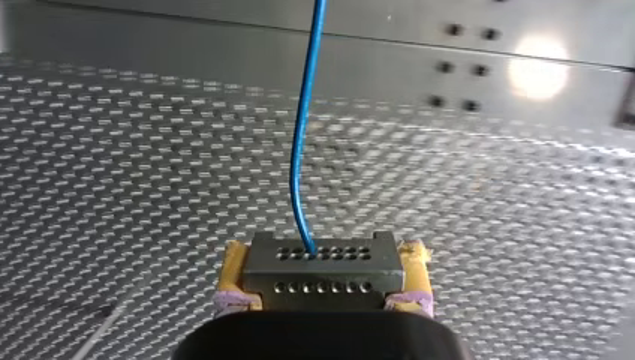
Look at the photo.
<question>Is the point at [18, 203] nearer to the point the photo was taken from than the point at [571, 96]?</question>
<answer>no</answer>
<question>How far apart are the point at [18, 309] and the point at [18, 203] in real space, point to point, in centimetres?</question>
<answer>Straight line: 13.9 centimetres.</answer>
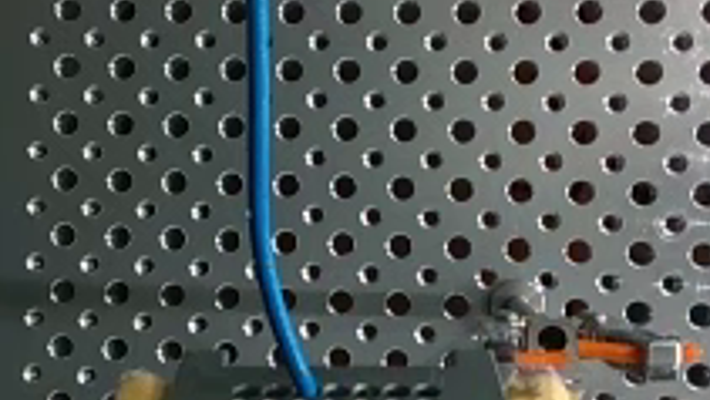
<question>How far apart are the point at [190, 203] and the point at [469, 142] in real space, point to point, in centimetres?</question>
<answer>Straight line: 9.7 centimetres.</answer>
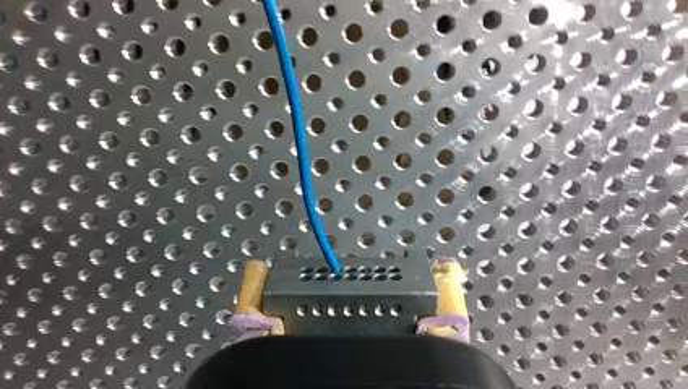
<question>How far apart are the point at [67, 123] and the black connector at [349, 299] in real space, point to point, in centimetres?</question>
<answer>Straight line: 18.8 centimetres.</answer>
